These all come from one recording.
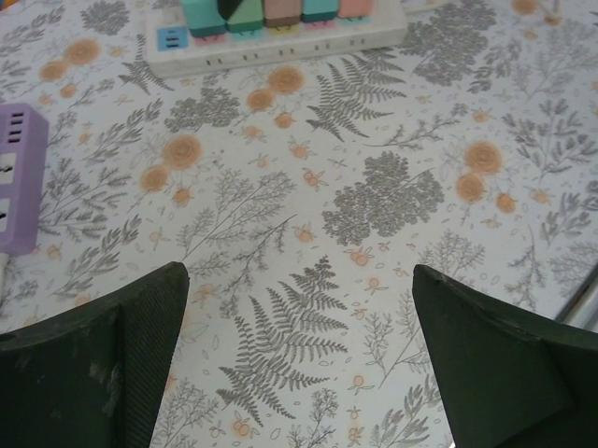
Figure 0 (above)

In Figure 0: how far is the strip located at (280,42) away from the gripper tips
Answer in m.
0.351

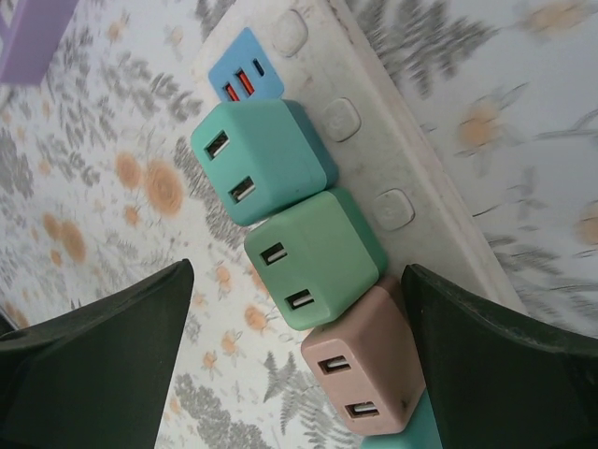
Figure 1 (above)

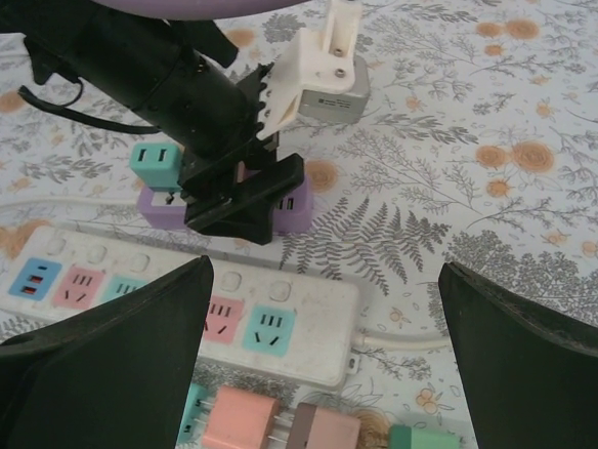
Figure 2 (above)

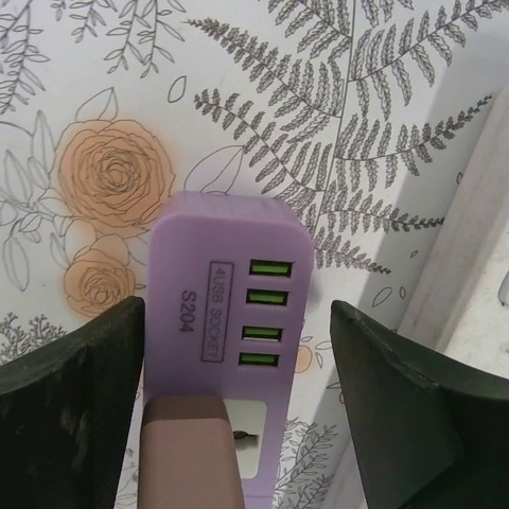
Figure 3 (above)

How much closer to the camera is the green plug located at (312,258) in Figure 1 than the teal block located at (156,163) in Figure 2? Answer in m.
0.205

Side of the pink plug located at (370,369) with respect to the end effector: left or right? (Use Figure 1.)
right

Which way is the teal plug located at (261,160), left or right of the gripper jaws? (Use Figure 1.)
left

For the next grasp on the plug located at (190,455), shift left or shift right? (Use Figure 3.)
left

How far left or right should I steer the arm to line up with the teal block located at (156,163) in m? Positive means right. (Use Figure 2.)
-0.143

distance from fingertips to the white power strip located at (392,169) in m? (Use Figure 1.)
0.055

